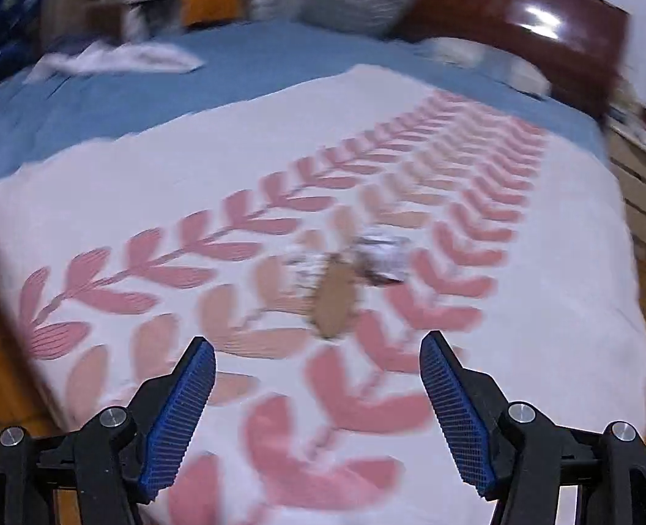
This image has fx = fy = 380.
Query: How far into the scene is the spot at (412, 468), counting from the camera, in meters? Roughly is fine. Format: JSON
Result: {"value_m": 0.22}
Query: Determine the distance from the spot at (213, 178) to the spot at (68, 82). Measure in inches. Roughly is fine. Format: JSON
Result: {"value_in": 31}
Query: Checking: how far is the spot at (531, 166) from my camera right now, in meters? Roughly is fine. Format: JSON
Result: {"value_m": 0.71}
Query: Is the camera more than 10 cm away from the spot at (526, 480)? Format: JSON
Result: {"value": false}
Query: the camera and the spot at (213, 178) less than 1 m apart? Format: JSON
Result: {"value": true}
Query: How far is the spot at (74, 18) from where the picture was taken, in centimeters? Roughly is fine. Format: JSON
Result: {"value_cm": 146}
